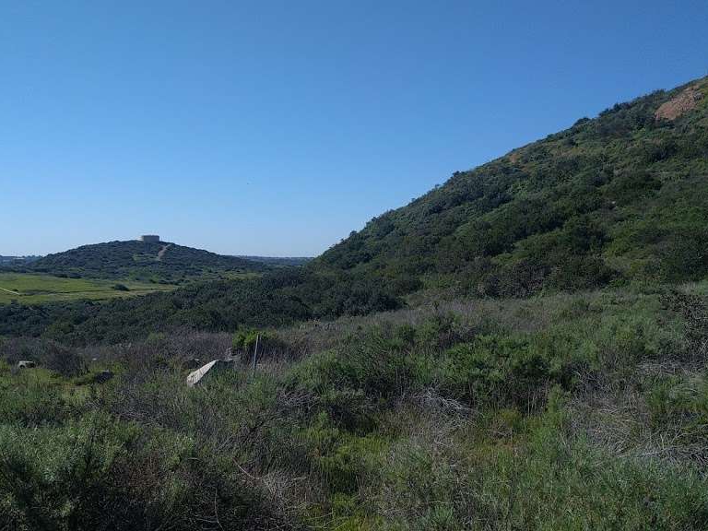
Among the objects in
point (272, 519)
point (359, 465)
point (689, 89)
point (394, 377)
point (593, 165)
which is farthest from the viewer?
point (689, 89)

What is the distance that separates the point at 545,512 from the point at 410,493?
0.79m

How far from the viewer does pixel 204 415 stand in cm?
448

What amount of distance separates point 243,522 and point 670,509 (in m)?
2.32

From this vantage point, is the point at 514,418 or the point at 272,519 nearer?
the point at 272,519

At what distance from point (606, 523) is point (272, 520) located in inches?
75.5

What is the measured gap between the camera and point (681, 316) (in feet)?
23.6

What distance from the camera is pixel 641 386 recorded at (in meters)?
5.58

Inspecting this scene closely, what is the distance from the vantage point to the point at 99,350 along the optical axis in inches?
660

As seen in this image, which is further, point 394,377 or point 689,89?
point 689,89

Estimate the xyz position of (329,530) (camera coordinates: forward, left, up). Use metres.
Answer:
(3.47, 0.17, -1.80)

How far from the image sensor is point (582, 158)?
3725 centimetres

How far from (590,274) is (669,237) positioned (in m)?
4.05

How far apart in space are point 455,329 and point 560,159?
114 ft

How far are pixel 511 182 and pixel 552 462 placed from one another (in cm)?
3772

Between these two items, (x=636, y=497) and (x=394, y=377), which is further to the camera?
(x=394, y=377)

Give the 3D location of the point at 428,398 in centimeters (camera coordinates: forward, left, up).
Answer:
(595, -84, -154)

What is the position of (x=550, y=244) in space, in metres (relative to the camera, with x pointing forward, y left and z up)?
(23.86, -8.90, 0.94)

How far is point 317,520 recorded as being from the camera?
3596 mm

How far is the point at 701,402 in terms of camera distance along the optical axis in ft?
14.4

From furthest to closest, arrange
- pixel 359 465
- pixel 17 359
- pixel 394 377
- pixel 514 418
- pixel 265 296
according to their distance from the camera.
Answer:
pixel 265 296 → pixel 17 359 → pixel 394 377 → pixel 514 418 → pixel 359 465

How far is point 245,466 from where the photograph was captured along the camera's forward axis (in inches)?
147

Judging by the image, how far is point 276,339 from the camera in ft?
42.5
